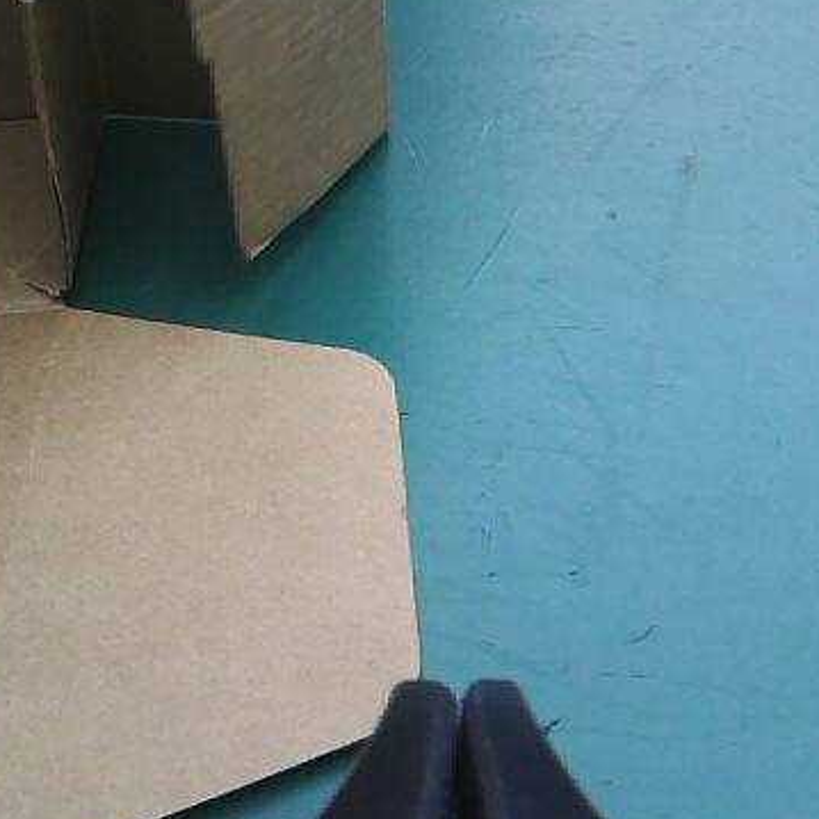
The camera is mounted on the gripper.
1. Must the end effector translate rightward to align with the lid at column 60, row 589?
no
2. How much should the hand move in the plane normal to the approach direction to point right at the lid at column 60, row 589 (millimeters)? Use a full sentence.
The gripper should go 95 mm to the left and 53 mm down.
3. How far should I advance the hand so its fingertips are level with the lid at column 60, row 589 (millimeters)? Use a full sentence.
The remaining forward travel before the fingers are even with the lid at column 60, row 589 is 145 mm.
